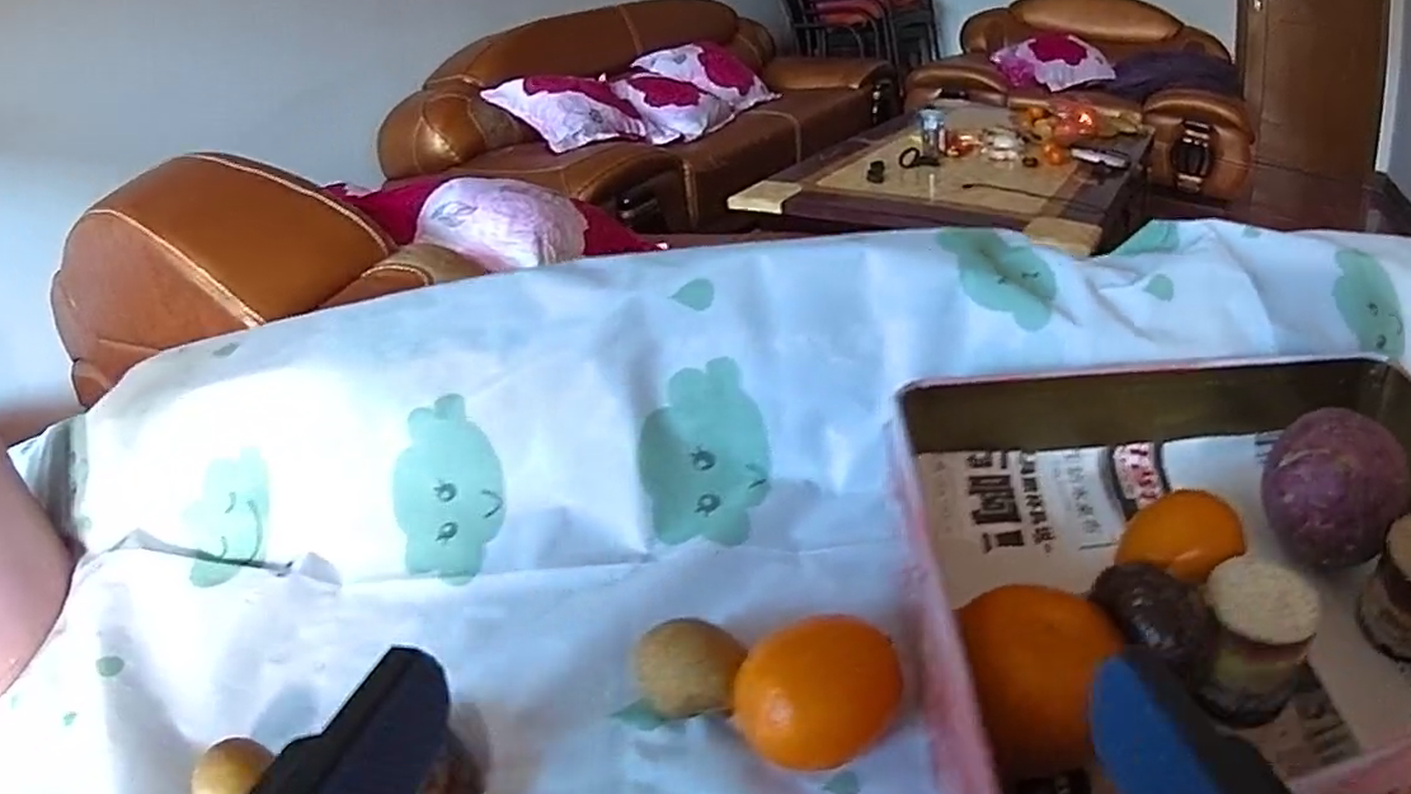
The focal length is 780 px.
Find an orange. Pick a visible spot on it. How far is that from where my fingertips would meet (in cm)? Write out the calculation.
Where the fingertips would meet: pixel (764, 635), depth ≈ 13.1 cm
Orange: pixel (821, 685), depth ≈ 16.5 cm
Forward = object depth - fingertip depth = 16.5 - 13.1 = 3.4 cm
Right of the fingertips ≈ 1.2 cm
Down from the fingertips ≈ 2.1 cm
Straight-line distance = sqrt(forward^2 + right^2 + down^2) = sqrt(3.4^2 + 1.2^2 + 2.1^2) = 4.2 cm
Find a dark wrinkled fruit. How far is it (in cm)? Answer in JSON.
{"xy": [1144, 598], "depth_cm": 15.9}
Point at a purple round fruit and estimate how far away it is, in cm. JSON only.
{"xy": [1335, 478], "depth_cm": 17.9}
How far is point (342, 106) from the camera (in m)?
2.10
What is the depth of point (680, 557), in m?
0.24
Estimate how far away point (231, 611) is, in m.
0.22
